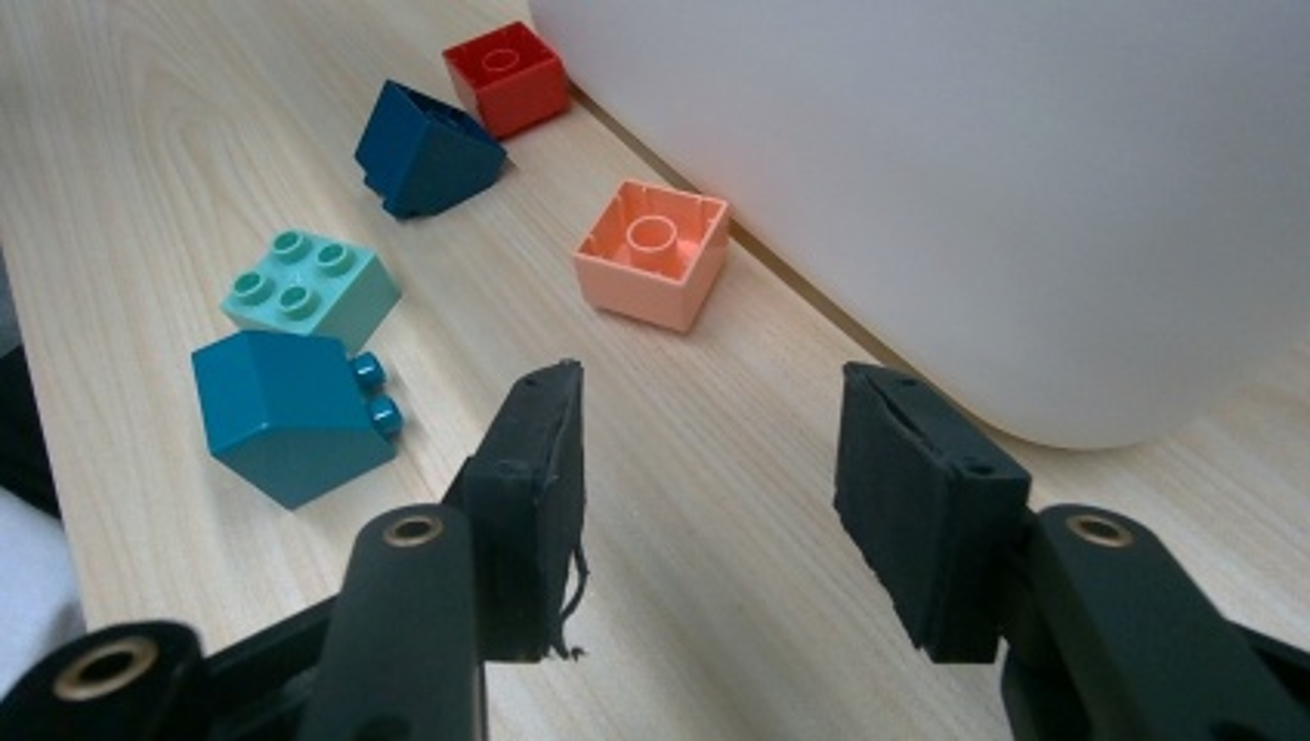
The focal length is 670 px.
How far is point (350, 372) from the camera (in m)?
0.169
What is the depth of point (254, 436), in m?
0.142
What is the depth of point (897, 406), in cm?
8.6
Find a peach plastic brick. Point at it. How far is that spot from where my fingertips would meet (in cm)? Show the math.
Where the fingertips would meet: pixel (706, 409), depth ≈ 11.2 cm
Peach plastic brick: pixel (653, 254), depth ≈ 17.3 cm
Ahead = object depth - fingertip depth = 17.3 - 11.2 = 6.1 cm
Right of the fingertips ≈ -0.9 cm
Down from the fingertips ≈ -3.6 cm
Distance = √(ahead² + right² + down²) = √(6.1² + (-0.9)² + (-3.6)²) = 7.1 cm
